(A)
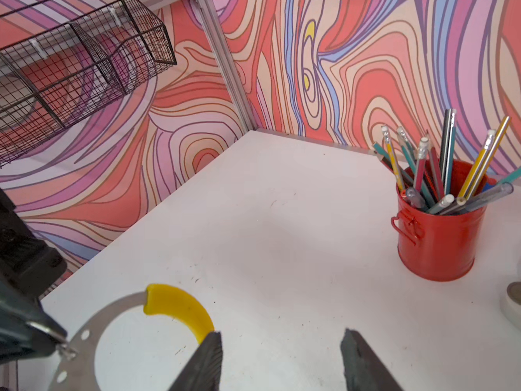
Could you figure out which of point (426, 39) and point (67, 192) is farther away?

point (67, 192)

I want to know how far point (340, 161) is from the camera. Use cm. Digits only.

57.3

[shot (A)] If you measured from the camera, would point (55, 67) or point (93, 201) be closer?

point (55, 67)

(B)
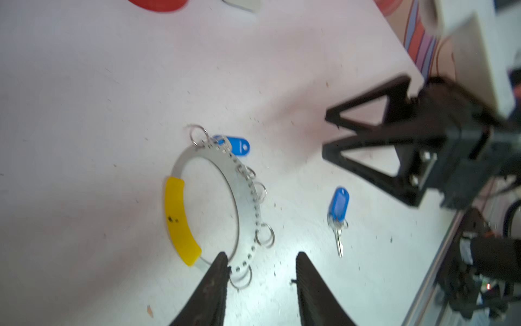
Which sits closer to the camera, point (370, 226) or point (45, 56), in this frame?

point (45, 56)

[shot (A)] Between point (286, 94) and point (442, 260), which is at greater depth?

point (286, 94)

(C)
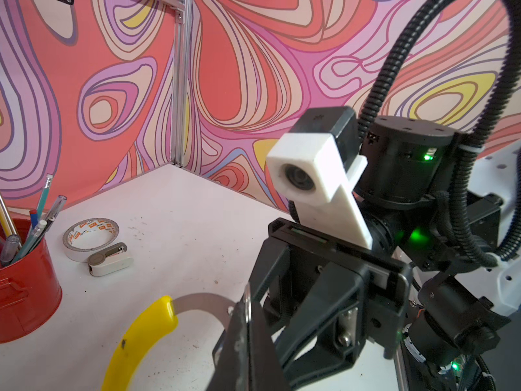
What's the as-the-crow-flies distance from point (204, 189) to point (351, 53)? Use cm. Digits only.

51.5

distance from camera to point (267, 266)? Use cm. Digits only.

14.8

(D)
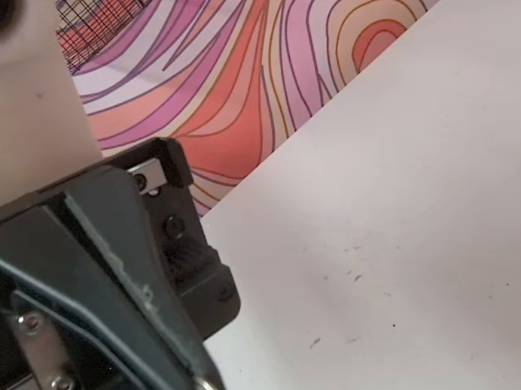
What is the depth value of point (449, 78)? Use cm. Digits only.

56.5

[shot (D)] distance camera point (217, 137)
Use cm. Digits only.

74.2

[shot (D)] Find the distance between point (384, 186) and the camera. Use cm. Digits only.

50.9

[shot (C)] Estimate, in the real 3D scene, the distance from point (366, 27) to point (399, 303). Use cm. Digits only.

57.7

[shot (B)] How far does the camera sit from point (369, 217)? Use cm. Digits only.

27.0

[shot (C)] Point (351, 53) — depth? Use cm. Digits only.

53.3

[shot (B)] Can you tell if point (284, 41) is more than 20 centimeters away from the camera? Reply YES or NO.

YES

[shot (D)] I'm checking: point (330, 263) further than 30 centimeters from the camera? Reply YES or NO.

YES

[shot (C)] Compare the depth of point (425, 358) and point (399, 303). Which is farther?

point (425, 358)

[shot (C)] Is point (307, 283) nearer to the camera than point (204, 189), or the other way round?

point (307, 283)

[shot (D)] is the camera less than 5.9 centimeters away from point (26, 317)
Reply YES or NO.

NO

